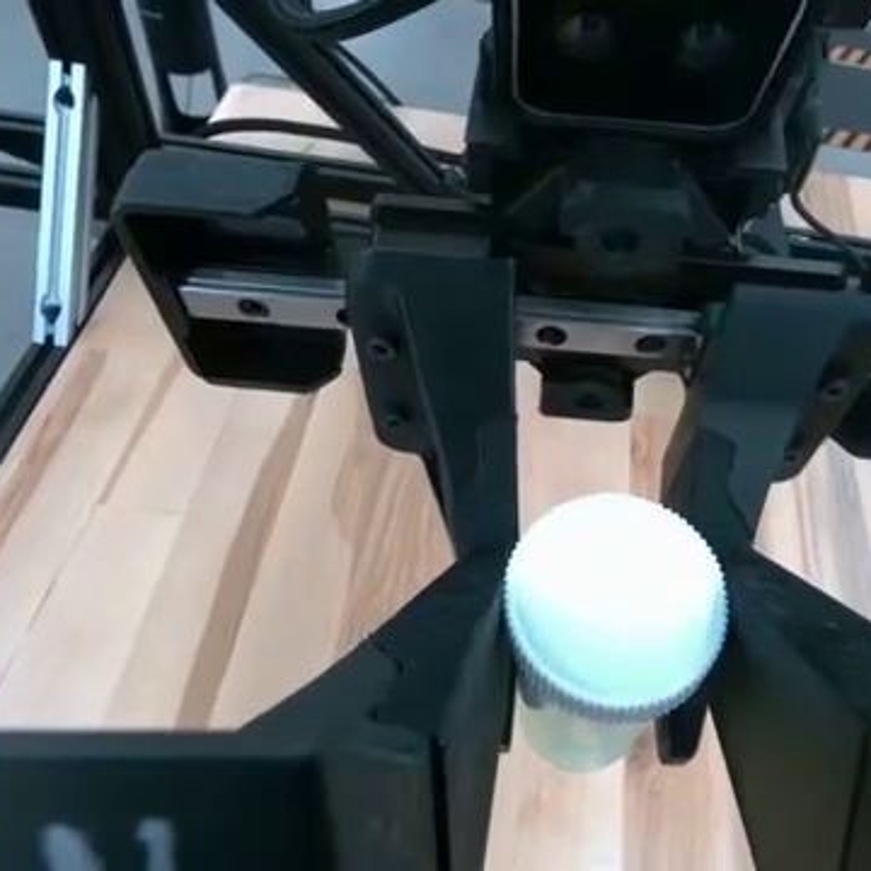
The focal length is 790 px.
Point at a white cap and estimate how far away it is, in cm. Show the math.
Pixel: (613, 593)
Edge pixels: (615, 494), (615, 719)
Apparent size = 719 − 494 = 225 px
Physical size ≈ 2.6 cm
Distance = focal length × physical size ÷ apparent size = 790 × 2.6 ÷ 225 = 9.1 cm
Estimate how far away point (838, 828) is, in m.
0.066
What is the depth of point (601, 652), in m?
0.089
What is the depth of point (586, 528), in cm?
9.5
